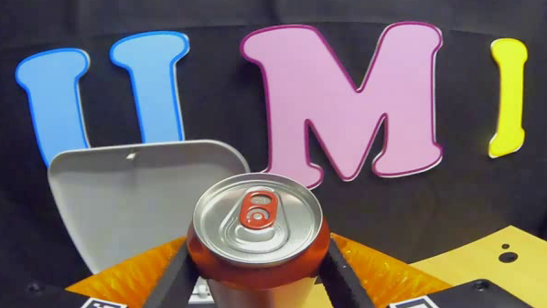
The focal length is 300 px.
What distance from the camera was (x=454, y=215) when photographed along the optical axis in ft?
1.855

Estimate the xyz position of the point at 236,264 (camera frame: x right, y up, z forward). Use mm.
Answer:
(-14, -51, 110)

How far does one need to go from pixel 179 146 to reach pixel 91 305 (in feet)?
0.555

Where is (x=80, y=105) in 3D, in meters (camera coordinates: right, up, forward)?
(-0.322, 0.081, 0.405)

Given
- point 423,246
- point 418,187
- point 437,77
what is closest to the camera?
point 437,77

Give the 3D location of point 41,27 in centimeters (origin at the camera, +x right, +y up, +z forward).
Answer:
(-41.5, 23.7, 35.1)

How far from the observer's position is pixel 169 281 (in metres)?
0.102

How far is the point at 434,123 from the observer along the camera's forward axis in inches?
18.50

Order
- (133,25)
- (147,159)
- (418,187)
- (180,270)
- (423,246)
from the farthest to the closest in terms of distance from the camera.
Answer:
(423,246)
(418,187)
(133,25)
(147,159)
(180,270)

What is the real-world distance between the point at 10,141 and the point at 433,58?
32.56 inches

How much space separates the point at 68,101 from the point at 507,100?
853 mm

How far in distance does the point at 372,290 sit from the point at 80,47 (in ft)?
1.702

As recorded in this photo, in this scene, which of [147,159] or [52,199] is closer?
[147,159]

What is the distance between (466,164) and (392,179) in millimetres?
184

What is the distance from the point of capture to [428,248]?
60.4 centimetres

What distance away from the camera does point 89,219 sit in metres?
0.234

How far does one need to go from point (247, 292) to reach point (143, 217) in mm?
163

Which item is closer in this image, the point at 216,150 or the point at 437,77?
the point at 216,150

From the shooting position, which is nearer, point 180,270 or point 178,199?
point 180,270

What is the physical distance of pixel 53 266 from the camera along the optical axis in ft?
1.742

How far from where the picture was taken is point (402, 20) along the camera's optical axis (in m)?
0.408

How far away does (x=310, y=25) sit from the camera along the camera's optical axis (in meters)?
0.407

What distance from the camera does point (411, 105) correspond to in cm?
45.3
